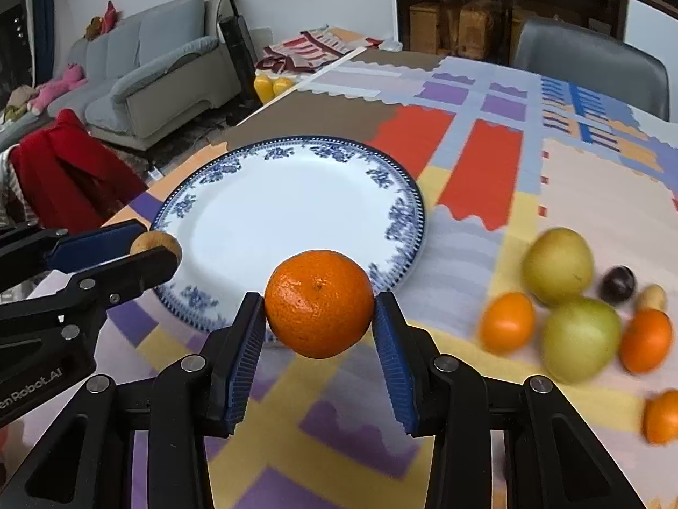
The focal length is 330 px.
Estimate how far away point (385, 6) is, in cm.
134.2
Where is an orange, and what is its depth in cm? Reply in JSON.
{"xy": [319, 302], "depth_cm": 10.4}
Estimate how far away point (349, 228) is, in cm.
24.0
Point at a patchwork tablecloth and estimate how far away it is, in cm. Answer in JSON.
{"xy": [475, 163], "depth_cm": 28.8}
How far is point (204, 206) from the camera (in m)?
0.28
